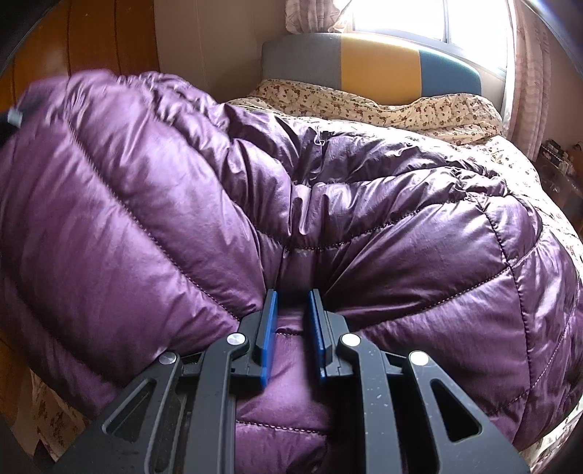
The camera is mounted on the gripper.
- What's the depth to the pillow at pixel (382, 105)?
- About 78 centimeters.
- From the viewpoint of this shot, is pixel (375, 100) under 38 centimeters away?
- No
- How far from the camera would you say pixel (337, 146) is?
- Depth: 18 centimeters.
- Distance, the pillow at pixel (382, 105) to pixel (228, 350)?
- I get 104 centimeters.
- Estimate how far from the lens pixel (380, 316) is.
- I'd say 10 centimeters.
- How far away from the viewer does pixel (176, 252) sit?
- Pixel (176, 252) sits about 8 centimeters away.
